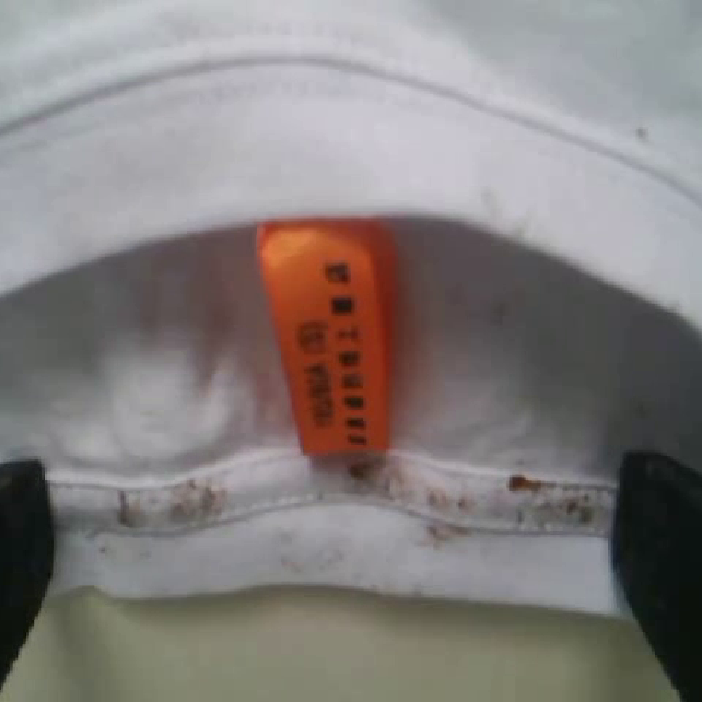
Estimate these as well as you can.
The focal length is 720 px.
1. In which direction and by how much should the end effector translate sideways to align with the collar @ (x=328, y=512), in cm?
left by 0.1cm
